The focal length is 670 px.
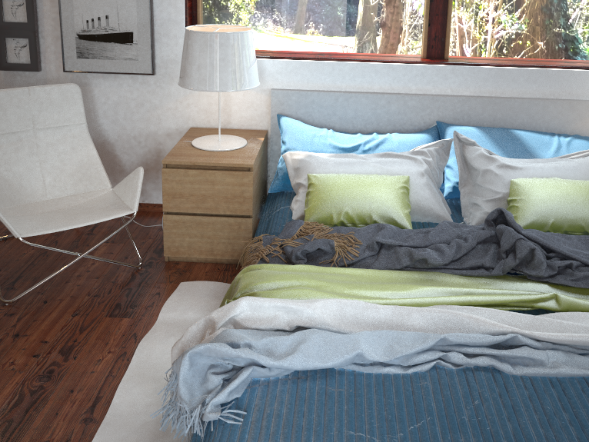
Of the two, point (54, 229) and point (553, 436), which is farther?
point (54, 229)

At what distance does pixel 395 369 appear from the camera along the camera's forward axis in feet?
6.67

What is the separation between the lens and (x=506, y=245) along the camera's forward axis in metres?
2.43

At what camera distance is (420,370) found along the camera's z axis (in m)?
2.03

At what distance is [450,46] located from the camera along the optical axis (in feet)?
11.7

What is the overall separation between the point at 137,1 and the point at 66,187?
1.03 metres

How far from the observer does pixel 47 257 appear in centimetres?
336

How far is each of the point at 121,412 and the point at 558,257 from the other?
1.59 m

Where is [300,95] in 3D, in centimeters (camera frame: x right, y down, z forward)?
(3, -67, 356)

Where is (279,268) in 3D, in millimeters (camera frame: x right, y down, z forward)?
(-53, 165, 2459)

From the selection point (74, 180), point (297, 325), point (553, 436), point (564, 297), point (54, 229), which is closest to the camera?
point (553, 436)

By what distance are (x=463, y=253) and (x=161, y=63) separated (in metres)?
1.98

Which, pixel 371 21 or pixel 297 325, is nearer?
pixel 297 325

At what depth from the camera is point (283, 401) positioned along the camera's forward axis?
192 cm

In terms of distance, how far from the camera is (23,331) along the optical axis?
2.77 metres

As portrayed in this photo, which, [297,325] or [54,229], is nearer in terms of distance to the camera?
[297,325]

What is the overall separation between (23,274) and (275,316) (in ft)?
5.18

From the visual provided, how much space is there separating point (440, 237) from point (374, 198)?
17.0 inches

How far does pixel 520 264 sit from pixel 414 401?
2.50ft

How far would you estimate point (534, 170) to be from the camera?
3051mm

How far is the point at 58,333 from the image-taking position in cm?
276

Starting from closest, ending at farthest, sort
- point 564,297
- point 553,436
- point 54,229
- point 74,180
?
point 553,436 → point 564,297 → point 54,229 → point 74,180

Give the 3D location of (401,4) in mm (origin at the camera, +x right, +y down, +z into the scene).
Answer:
(584, -1166, 3505)
